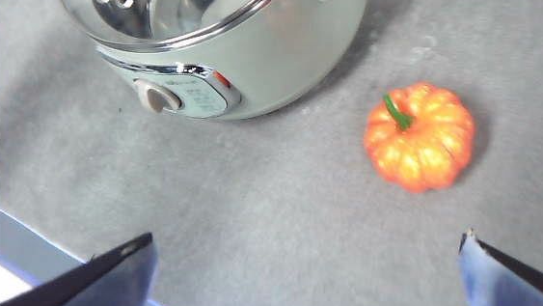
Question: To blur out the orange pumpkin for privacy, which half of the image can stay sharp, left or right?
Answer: left

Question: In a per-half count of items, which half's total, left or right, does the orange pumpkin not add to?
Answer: left

